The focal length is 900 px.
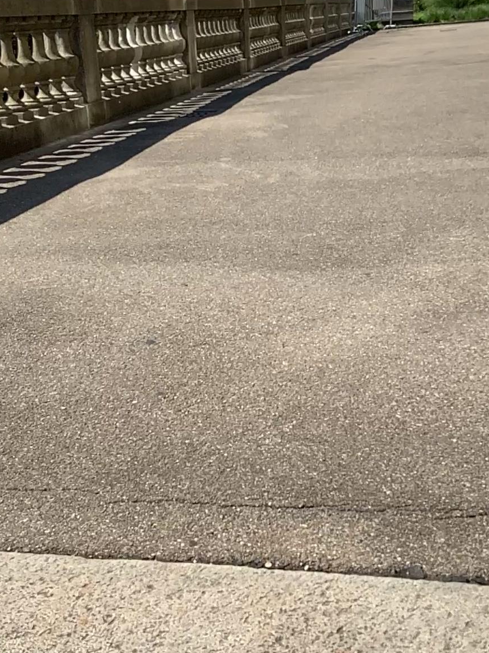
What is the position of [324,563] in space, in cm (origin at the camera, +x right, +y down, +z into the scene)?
(14, 40, 155)

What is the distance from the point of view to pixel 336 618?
1.42 m

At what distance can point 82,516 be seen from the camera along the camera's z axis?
5.74 feet

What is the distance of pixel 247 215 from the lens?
4.12 m

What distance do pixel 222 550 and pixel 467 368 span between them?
0.99 m

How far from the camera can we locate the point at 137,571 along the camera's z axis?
157cm

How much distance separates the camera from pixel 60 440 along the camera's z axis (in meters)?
2.07

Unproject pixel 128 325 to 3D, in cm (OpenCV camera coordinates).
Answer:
(-36, 0, 280)

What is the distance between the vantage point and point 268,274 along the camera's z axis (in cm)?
321

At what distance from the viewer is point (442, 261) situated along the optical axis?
3.22 metres

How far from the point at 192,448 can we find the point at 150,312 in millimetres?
971

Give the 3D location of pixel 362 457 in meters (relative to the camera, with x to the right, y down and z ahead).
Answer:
(0.25, 0.28, 1.91)

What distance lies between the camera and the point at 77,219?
14.0 ft

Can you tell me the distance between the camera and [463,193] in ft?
13.9

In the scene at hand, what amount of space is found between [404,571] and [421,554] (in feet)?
0.15
